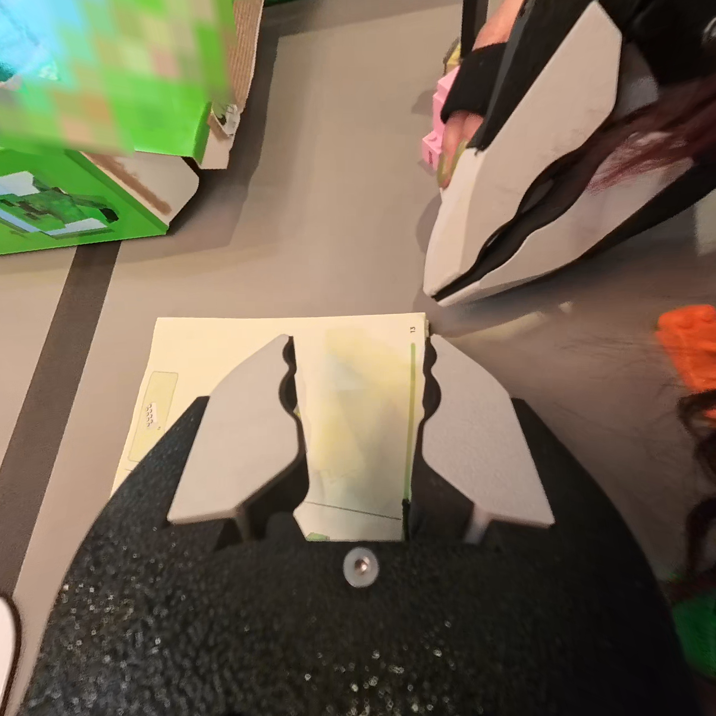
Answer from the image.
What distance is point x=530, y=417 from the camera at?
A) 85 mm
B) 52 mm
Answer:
A
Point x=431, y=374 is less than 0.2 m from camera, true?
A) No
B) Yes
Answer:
B
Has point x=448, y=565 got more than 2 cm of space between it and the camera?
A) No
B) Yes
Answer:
B
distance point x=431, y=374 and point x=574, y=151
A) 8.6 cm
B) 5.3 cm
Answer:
A
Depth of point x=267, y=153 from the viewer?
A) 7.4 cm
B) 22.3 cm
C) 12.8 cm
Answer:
B
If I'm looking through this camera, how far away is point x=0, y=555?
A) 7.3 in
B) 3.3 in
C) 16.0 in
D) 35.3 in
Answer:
A
